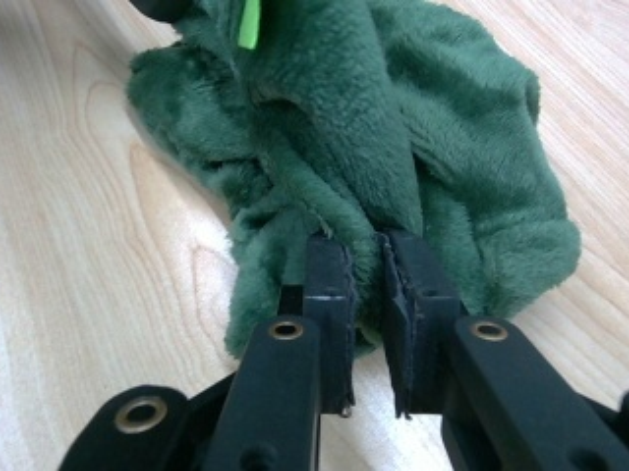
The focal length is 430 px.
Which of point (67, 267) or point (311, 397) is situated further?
point (67, 267)

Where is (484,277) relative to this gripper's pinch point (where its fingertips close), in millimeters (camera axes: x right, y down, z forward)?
(36, 5, 6)

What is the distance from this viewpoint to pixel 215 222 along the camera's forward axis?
6.41 inches

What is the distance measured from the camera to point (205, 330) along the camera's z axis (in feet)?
0.469

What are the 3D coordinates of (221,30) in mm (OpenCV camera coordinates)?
(-31, -67, 140)

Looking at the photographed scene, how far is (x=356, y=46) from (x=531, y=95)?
0.193 ft

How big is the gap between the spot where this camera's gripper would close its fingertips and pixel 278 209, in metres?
0.026

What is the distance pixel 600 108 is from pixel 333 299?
0.194 meters

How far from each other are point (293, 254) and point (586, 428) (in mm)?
66

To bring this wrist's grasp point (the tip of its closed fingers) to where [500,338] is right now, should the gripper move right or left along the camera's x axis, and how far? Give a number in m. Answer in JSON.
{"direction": "right", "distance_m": 0.018}

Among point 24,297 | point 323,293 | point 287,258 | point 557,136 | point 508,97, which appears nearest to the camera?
point 323,293

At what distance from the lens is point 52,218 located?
0.530 feet

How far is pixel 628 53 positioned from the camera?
216 millimetres

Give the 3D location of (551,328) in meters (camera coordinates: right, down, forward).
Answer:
(0.083, 0.033, 0.147)

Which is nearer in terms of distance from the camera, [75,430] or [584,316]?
[75,430]

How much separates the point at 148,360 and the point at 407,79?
0.121 metres

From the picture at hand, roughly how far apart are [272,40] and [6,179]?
0.138 m

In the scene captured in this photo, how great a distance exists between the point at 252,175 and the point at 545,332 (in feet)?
0.382

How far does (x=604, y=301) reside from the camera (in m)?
0.153

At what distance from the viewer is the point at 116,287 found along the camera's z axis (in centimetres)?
15.0

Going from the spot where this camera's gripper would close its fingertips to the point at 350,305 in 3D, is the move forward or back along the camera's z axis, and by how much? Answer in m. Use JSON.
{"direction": "back", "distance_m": 0.034}

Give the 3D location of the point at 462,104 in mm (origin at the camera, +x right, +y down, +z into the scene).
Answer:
(44, -39, 125)

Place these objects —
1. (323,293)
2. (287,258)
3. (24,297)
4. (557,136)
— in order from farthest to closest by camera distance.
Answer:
(557,136) > (24,297) > (287,258) > (323,293)

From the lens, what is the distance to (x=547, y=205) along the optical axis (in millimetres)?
125

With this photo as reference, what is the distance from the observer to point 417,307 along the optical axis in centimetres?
7.3

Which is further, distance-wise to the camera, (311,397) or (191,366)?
(191,366)

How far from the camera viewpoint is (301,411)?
53 millimetres
